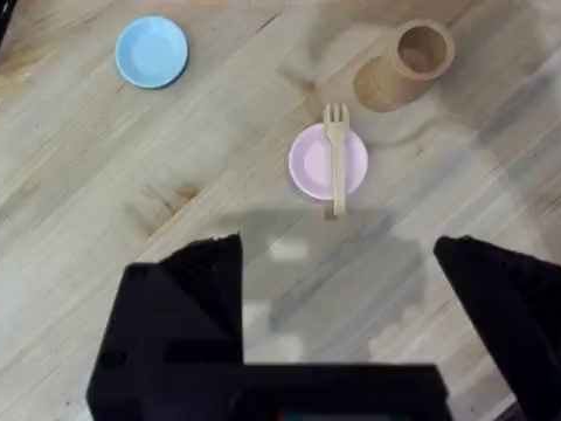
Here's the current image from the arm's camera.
depth reading for the surface at (54, 263) (mm):
435
measured depth of the surface at (192, 130) (mm):
451
depth reading for the surface at (193, 213) (mm):
442
the surface at (161, 252) distance from the surface at (431, 206) (mm):
281
depth at the surface at (74, 206) (mm):
441
